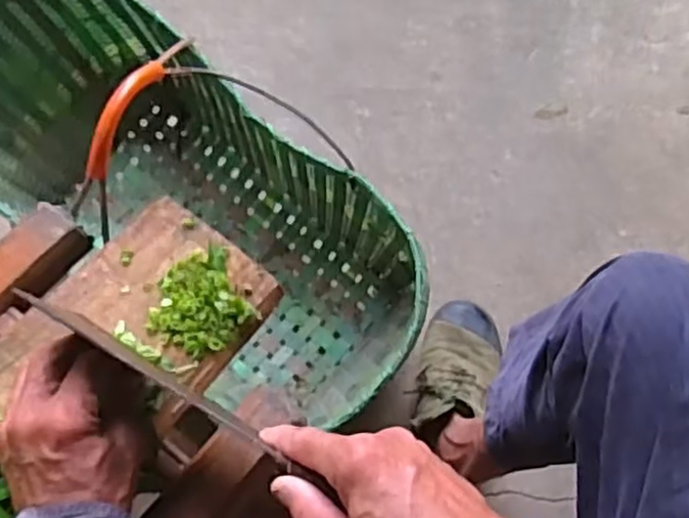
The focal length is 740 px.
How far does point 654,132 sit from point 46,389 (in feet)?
2.888

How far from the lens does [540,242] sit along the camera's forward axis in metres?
0.999

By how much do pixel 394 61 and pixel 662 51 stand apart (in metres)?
0.398

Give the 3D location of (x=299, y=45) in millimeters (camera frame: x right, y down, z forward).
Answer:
(-59, -304, 1118)

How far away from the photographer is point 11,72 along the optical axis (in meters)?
0.917

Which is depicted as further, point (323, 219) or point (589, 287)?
point (323, 219)

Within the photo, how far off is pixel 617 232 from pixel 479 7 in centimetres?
40.0

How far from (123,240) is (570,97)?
71.5cm

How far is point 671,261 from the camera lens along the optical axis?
18.83 inches

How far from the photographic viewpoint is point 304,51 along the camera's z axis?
111.4 cm

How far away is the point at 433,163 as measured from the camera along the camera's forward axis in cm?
104.2

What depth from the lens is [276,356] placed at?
0.924 meters

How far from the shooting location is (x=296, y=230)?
96.3cm

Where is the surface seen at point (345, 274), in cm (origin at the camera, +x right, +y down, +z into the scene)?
(0.4, 2.2, 94.2)

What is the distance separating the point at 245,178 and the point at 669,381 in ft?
2.205

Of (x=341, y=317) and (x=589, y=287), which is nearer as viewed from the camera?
(x=589, y=287)

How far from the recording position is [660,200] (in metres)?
1.012

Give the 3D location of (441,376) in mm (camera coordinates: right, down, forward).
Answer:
(115, 138, 853)

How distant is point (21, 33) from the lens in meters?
0.906

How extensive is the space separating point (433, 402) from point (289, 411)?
30.6cm
